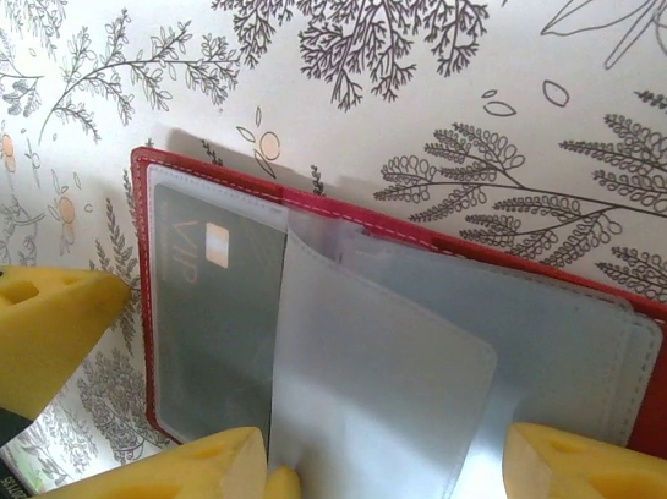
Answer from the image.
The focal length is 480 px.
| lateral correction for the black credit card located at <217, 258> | left |
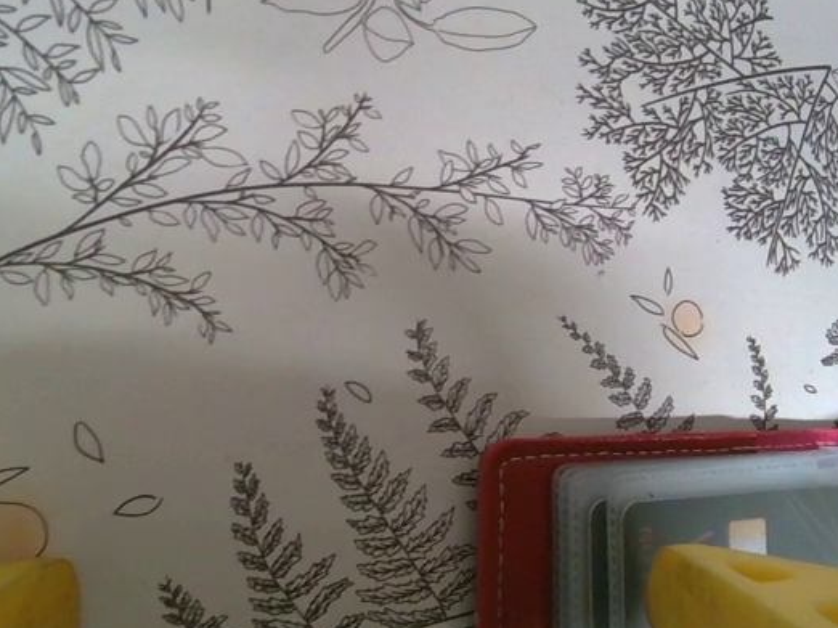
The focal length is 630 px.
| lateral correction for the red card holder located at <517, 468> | right |
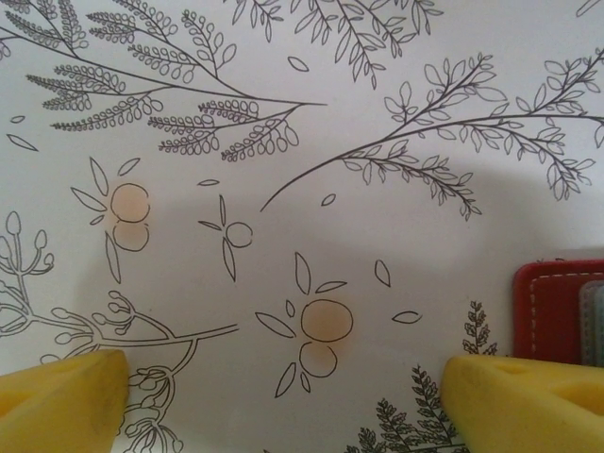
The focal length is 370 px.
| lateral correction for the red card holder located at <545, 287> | right |
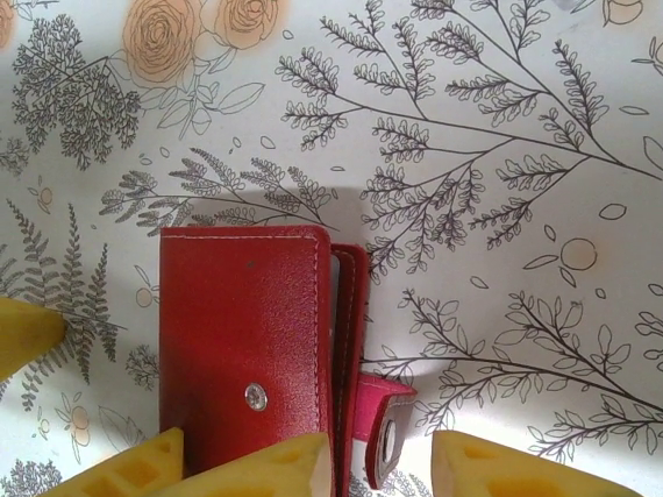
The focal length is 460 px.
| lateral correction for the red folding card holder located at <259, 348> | left |
